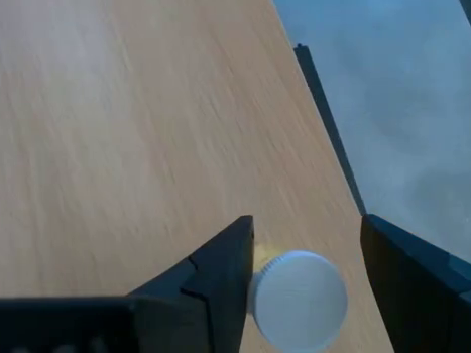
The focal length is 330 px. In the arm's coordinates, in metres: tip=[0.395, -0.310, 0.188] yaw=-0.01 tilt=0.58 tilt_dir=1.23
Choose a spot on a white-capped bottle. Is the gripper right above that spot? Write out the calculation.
White-capped bottle: at (300, 300)
Going straight down, the gripper lands at: (283, 229)
Gap right in the picture ≈ -0.010 m, ignoring height (the point only appears right of the landing spot because of the viewpoint)
Gap up in the picture ≈ -0.018 m
Picture right, in the arm's axes = (cos(yaw), sin(yaw)) = (cos(-0.01), sin(-0.01)) = (1.000, -0.010)
Picture up, in the arm's axes = (-sin(yaw), cos(yaw)) = (0.010, 1.000)
Move = gap right × picture right + gap up × picture up = -0.010 × (1.000, -0.010) + (-0.018) × (0.010, 1.000) = (-0.010, -0.018) m
Target = tip + move = (0.395, -0.310) + (-0.010, -0.018) = (0.385, -0.328) m
Distance to move = √((-0.010)² + (-0.018)²) = 0.021 m
Lined up (within 0.02 m)? 0.021 ≥ 0.02, so no
